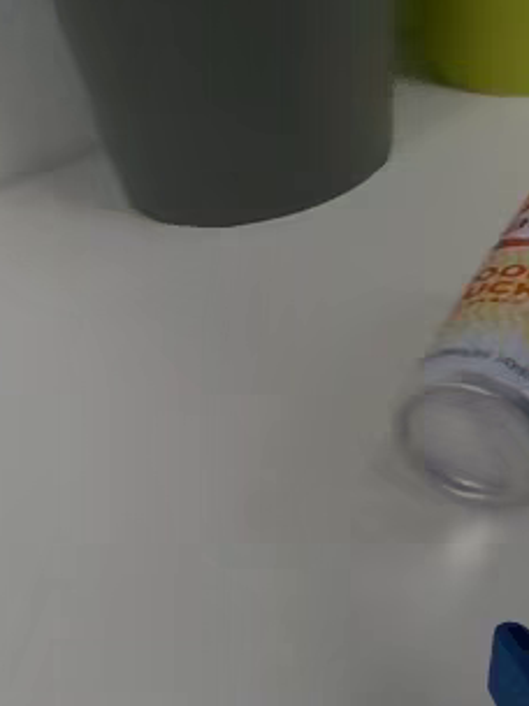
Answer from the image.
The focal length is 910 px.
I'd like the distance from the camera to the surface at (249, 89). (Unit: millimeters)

It's about 433 millimeters away.

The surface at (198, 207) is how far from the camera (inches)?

19 inches, roughly.

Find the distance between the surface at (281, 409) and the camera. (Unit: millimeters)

Estimated at 349 millimeters.

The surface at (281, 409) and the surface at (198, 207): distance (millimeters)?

166 millimeters

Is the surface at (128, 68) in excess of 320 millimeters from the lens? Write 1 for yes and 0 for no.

1

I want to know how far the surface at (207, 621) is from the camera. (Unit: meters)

The surface at (207, 621) sits about 0.27 meters away.

